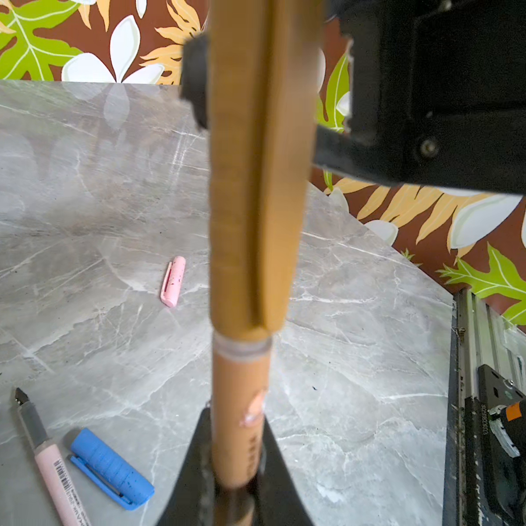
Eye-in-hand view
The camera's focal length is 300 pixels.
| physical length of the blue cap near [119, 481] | 6 cm |
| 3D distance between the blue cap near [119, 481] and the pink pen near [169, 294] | 14 cm |
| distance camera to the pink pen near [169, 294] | 28 cm |
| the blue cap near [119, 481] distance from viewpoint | 18 cm |
